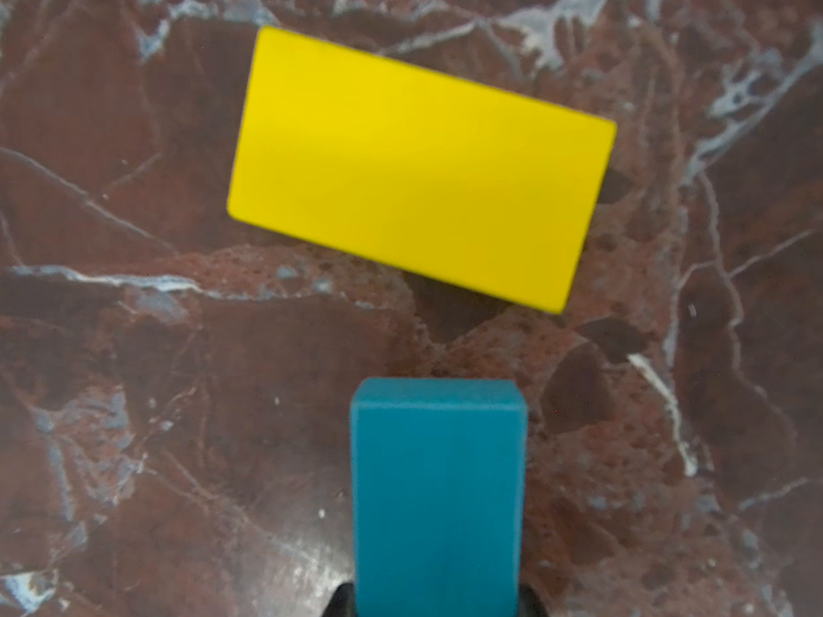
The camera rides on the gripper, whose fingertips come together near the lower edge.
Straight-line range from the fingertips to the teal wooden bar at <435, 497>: three centimetres.
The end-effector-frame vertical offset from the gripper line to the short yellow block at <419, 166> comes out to eight centimetres up.
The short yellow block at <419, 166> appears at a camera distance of seven centimetres.
